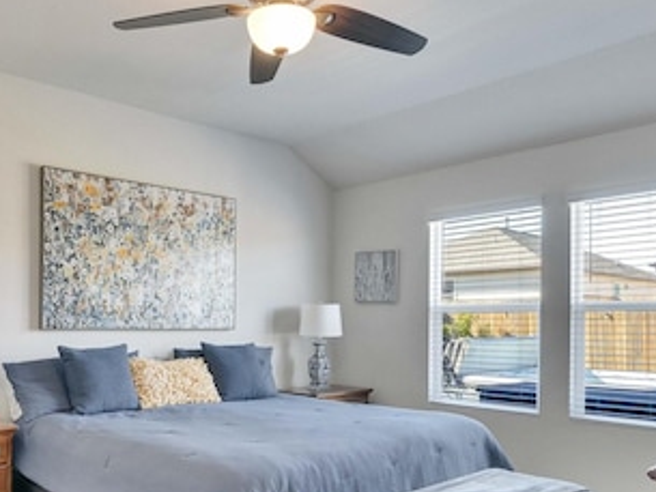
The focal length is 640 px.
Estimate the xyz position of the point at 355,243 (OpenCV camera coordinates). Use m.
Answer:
(0.22, 0.00, 5.68)

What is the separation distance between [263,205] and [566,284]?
2.31 m

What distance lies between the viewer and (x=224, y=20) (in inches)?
127

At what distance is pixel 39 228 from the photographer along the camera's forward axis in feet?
12.6

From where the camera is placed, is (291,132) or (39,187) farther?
(291,132)

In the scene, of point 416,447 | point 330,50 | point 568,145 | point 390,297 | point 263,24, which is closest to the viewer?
point 263,24

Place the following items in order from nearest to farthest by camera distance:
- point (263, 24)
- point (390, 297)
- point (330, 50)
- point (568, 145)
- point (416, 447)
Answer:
point (263, 24), point (416, 447), point (330, 50), point (568, 145), point (390, 297)

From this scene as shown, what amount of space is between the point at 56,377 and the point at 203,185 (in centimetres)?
185

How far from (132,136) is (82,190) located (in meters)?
0.58

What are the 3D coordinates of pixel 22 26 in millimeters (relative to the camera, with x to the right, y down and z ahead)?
(-1541, -1088, 3230)

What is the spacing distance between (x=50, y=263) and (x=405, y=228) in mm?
2789

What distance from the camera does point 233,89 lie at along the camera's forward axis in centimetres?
416

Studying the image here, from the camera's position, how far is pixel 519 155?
4.77m

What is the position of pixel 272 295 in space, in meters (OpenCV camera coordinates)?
(-0.47, 0.42, 5.22)

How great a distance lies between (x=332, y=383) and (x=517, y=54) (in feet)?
9.84

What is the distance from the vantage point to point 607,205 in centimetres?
437

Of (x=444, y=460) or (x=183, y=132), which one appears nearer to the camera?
(x=444, y=460)

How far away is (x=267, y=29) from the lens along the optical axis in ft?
7.77

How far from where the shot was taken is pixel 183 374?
13.0 feet

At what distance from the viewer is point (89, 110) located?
418 cm

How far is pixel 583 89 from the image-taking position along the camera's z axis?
159 inches

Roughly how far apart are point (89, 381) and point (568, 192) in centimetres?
328

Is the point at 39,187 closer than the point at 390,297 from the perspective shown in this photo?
Yes
